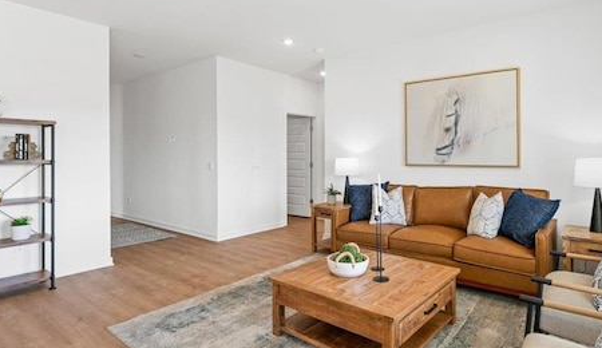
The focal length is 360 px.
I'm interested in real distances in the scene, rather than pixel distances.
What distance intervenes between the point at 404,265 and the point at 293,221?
4.29 meters

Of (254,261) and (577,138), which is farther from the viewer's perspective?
(254,261)

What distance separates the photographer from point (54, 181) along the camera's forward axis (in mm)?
3826

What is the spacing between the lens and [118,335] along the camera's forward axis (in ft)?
8.86

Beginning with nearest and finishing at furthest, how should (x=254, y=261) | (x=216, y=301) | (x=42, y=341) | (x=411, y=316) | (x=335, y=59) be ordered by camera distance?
1. (x=411, y=316)
2. (x=42, y=341)
3. (x=216, y=301)
4. (x=254, y=261)
5. (x=335, y=59)

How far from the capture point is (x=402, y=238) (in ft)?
11.8

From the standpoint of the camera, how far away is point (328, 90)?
17.4 feet

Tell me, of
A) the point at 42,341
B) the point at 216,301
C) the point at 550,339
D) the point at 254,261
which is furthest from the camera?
the point at 254,261

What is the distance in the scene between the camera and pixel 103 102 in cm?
431

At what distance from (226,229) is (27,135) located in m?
2.66

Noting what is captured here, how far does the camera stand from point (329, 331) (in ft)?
8.15

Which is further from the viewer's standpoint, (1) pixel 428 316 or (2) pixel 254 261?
(2) pixel 254 261

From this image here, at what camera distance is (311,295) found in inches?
91.4

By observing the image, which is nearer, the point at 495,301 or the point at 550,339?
the point at 550,339

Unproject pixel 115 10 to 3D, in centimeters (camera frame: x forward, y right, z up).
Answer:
(380, -183, 165)

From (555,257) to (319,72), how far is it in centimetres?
454

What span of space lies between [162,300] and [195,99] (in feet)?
10.9

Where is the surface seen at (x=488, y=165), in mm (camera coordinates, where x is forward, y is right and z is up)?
(3823, 2106, 98)

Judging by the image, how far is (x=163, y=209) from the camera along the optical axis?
21.1 ft

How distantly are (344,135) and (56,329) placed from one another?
3749 millimetres

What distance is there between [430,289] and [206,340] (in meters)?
1.55

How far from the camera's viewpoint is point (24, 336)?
277 centimetres

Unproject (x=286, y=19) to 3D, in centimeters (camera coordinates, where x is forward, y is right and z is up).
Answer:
(390, -13, 168)
